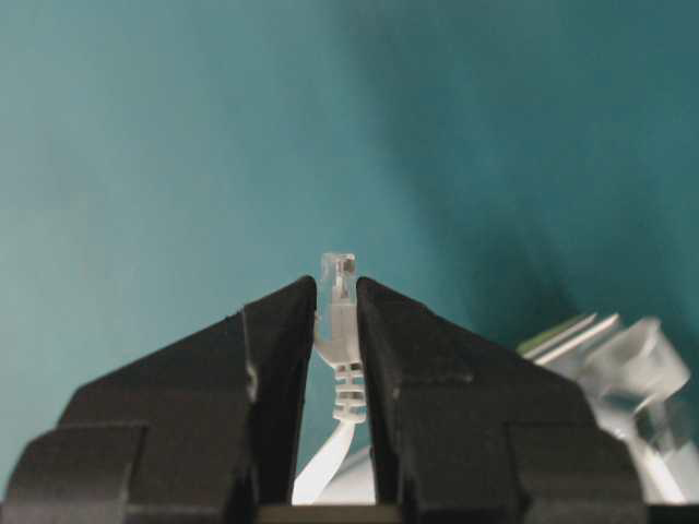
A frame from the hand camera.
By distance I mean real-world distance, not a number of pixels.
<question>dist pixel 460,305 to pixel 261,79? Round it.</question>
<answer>about 10 centimeters</answer>
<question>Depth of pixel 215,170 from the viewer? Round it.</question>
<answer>about 24 centimeters</answer>
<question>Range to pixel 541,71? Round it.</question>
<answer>about 23 centimeters</answer>
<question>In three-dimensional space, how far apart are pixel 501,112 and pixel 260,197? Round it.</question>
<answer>about 8 centimeters</answer>
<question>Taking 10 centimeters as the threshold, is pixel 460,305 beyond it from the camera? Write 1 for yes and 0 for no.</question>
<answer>1</answer>
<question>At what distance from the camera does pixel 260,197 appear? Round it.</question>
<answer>about 23 centimeters</answer>
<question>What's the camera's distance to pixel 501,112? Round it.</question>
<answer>about 23 centimeters</answer>
